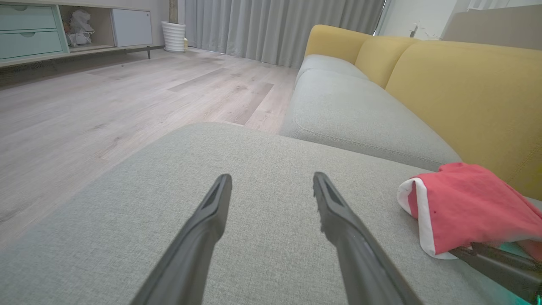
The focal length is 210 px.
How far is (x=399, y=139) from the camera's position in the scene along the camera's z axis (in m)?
0.606

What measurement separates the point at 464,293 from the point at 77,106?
1715 mm

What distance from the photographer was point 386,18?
2.678 meters

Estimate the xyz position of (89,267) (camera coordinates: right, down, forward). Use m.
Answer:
(-0.163, 0.095, 0.178)

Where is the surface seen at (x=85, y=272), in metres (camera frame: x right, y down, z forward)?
(-0.164, 0.098, 0.174)

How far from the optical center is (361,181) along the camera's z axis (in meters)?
0.335

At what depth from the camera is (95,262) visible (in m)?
0.182

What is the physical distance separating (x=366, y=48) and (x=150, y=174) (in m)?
2.539

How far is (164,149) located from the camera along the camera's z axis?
1.151 feet

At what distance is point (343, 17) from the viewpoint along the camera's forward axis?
3.063 meters

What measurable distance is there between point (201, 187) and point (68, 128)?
3.828ft

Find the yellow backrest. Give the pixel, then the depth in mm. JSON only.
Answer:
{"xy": [465, 84], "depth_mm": 732}

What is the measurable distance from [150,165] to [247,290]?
23.3 cm

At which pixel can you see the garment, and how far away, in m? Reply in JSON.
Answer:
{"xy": [465, 203], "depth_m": 0.228}

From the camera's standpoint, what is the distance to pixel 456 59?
32.27 inches

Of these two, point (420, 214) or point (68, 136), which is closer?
point (420, 214)

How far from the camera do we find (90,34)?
1843mm

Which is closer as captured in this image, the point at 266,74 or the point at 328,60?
the point at 328,60

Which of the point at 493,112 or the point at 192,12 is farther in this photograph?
the point at 192,12
